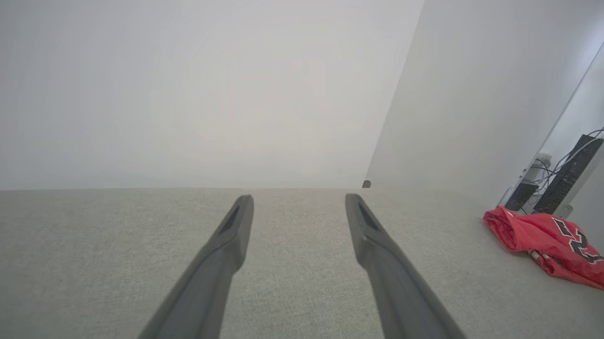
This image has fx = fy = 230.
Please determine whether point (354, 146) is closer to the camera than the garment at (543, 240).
nope
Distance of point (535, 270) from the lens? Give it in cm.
approx. 32.4 cm
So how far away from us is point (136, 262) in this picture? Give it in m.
approx. 0.221 m
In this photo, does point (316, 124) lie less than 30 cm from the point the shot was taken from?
nope
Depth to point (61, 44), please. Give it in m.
approx. 0.360 m
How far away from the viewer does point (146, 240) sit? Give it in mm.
approx. 249 mm
